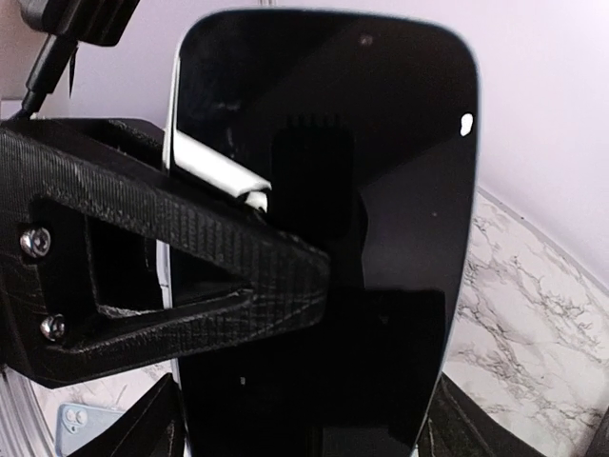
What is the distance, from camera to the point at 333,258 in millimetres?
72

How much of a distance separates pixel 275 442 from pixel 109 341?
5.4 centimetres

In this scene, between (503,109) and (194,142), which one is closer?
(194,142)

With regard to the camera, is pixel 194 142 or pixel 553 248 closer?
pixel 194 142

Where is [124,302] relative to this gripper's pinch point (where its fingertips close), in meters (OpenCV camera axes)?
(-0.062, -0.025, 0.010)

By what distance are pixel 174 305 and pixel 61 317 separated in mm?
32

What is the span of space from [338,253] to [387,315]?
0.064 ft

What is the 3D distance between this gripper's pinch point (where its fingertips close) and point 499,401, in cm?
34.1

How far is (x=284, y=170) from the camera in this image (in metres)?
0.069

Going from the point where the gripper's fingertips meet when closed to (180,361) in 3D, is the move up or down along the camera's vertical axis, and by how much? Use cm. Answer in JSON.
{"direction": "up", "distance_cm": 1.7}

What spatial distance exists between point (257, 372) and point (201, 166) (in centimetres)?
5.1

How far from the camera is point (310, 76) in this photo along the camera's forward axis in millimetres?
66

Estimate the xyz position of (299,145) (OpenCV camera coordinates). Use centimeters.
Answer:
(0.1, -1.7, 6.9)

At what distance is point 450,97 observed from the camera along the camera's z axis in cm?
6.6

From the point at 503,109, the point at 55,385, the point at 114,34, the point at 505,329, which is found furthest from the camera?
the point at 503,109

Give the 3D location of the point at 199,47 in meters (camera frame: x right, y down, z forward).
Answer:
(-0.022, -0.040, 0.064)

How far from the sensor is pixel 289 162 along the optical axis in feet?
0.227

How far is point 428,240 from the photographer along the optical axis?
7.2cm

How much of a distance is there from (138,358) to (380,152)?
2.83 inches

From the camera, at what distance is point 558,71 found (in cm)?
30.7

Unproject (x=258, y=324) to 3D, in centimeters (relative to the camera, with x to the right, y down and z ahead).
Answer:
(-0.8, 2.0, 6.6)

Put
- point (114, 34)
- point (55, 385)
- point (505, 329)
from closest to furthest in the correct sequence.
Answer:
point (55, 385) < point (114, 34) < point (505, 329)

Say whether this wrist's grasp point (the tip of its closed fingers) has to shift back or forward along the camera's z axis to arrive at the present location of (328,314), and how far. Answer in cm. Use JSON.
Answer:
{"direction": "back", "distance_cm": 2.0}

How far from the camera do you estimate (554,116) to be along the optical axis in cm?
34.7

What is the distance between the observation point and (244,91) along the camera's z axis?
2.62 inches

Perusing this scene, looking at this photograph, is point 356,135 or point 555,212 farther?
point 555,212
